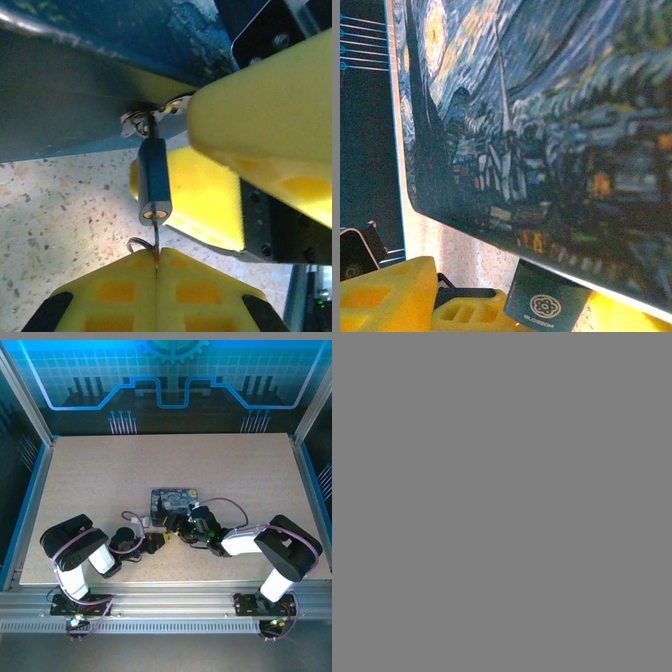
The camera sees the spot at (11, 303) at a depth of 8.8 centimetres.
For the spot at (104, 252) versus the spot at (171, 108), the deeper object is the spot at (104, 252).
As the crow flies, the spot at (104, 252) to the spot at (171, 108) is 7.5 centimetres.
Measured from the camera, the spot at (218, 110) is 6.1 centimetres away.
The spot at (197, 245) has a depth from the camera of 20.0 centimetres.
